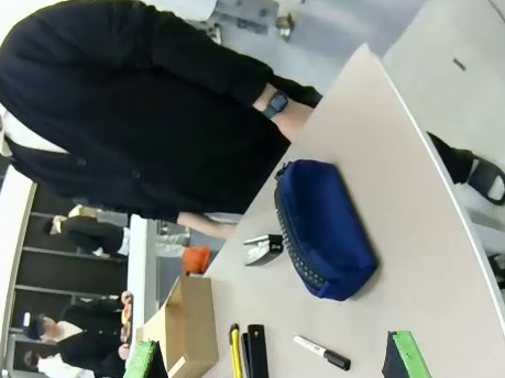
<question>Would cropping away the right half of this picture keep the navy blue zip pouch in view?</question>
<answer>No.</answer>
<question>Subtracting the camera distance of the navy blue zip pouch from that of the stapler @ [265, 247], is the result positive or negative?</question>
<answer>Positive.</answer>
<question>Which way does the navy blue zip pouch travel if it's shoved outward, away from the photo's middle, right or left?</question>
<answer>Right.</answer>
